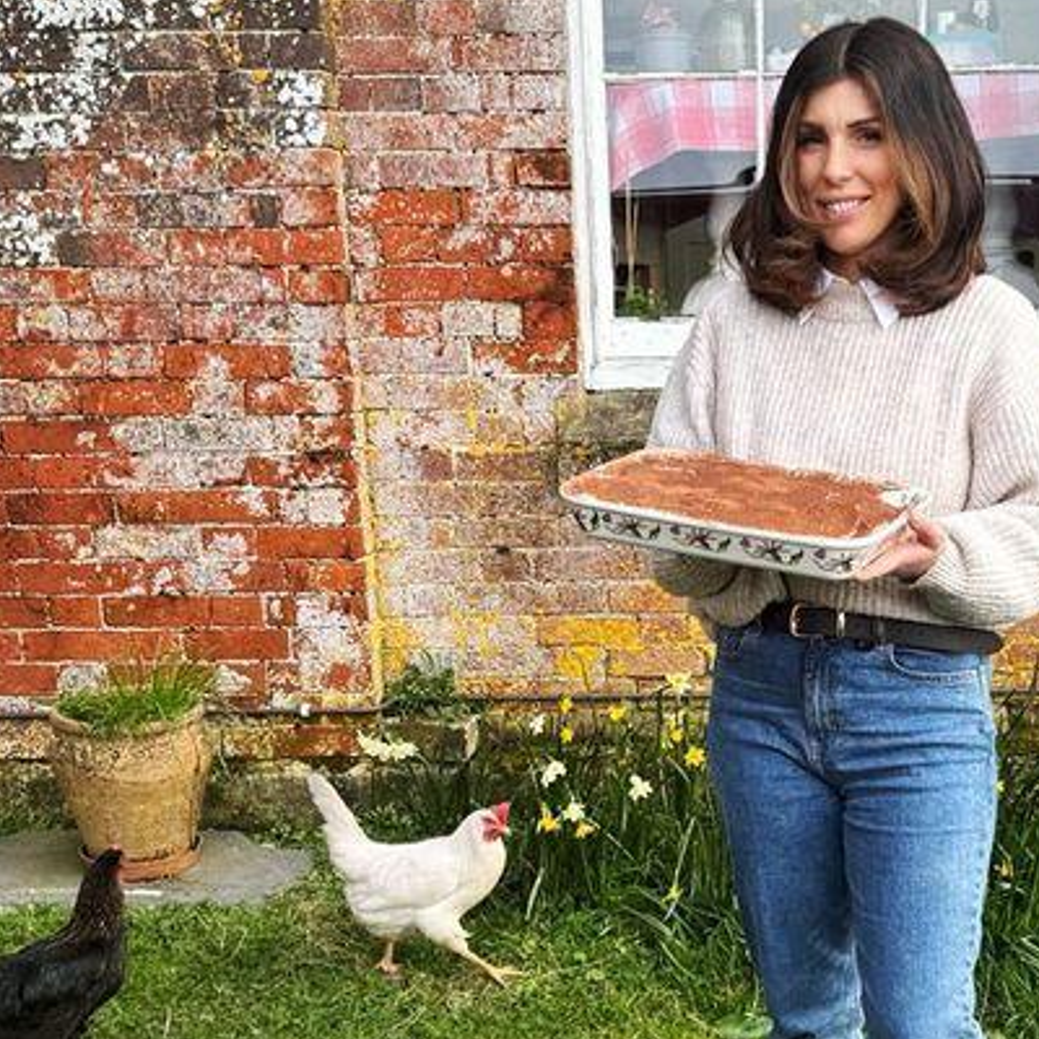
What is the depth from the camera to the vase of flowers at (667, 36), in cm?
484.4
